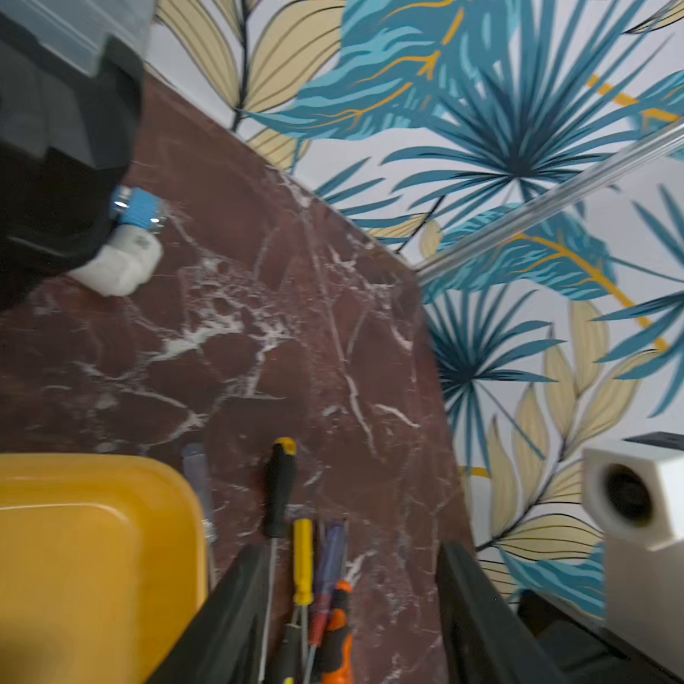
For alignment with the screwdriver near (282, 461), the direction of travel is left.
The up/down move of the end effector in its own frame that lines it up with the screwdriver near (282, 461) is 0.18 m down.
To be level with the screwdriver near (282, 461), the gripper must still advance 0.22 m.
